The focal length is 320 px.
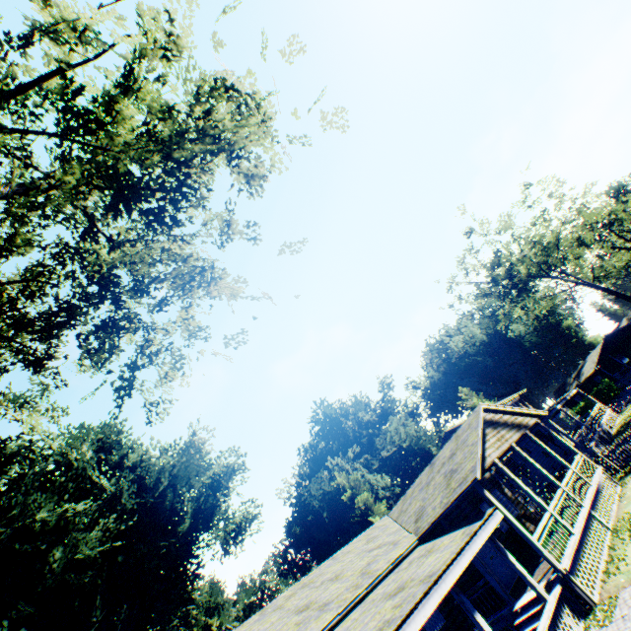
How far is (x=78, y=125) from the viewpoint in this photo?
4.15 metres

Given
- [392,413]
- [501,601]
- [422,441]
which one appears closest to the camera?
[501,601]

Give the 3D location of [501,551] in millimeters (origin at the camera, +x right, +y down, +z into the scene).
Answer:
(6415, 8151, 10891)

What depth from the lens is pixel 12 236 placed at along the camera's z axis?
360 inches

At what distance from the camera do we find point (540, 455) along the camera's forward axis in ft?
101

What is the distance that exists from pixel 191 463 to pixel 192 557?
11566 millimetres

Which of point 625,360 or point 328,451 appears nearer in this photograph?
point 328,451

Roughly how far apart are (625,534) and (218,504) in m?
36.9

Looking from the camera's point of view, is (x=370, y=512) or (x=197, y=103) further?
(x=370, y=512)

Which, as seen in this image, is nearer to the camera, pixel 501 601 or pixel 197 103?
pixel 197 103

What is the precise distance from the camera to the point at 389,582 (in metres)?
11.0

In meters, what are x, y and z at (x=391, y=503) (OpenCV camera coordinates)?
(10.45, 25.69, 43.16)

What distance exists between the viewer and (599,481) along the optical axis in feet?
53.6

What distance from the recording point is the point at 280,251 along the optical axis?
7.33 meters

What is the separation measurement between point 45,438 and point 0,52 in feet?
124

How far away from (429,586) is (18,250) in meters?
15.1

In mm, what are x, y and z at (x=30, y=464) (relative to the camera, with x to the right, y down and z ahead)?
(-25034, 13101, 27672)

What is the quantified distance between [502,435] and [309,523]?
41.0 m

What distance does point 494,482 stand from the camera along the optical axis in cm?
2072

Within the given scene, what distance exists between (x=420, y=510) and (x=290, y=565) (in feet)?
138

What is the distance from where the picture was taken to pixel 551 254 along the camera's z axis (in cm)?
3319

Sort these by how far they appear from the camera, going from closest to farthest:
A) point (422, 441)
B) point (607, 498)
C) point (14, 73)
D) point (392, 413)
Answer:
point (14, 73) < point (607, 498) < point (422, 441) < point (392, 413)

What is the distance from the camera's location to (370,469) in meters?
46.4
